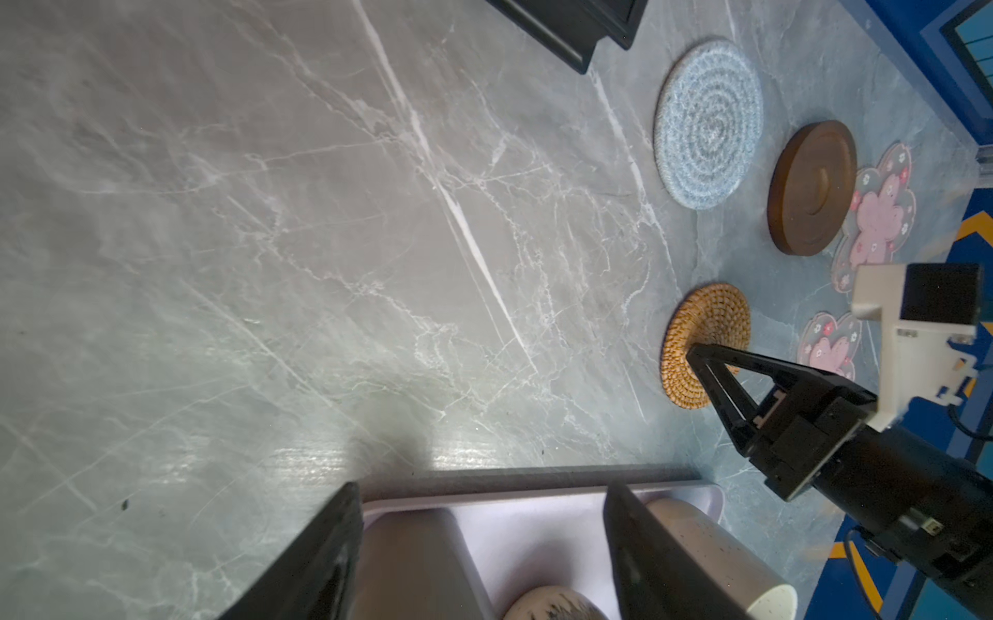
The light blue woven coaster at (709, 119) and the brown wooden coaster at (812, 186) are 14.6 cm apart.
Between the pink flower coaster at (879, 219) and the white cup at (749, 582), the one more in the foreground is the white cup.
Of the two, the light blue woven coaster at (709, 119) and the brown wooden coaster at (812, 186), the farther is the brown wooden coaster.
